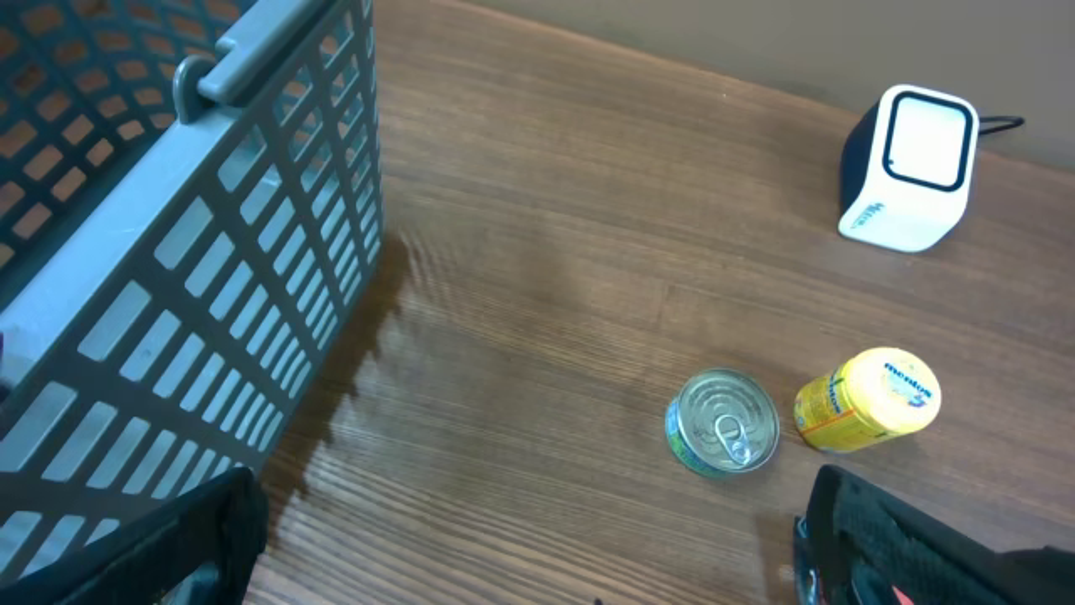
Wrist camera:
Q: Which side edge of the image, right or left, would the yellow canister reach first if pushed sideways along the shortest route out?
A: Right
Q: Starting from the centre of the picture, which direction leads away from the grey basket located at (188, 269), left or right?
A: Right
